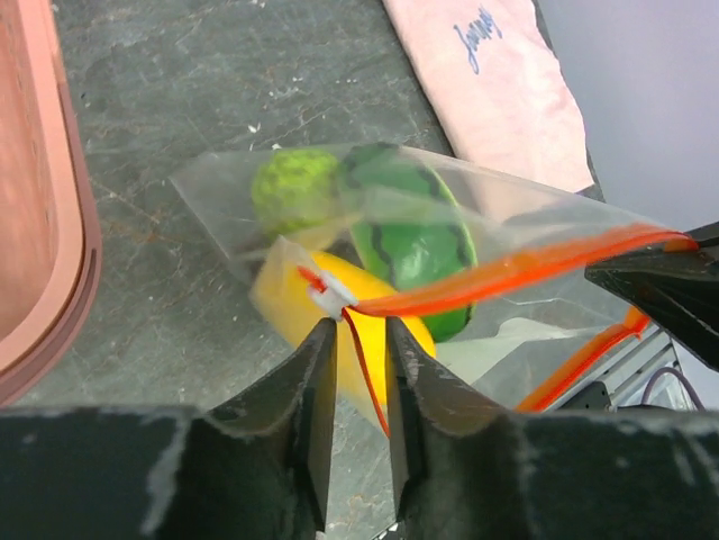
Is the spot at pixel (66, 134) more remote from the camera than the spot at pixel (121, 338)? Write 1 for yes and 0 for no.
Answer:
0
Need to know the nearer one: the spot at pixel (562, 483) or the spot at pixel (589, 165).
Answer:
spot at pixel (562, 483)
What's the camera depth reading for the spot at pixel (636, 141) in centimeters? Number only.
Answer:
63.1
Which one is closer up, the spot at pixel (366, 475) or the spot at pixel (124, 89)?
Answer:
spot at pixel (124, 89)
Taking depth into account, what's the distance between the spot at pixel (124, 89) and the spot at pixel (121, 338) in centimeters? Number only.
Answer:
18.7
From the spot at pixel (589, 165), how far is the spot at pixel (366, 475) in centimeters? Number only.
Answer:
54.6
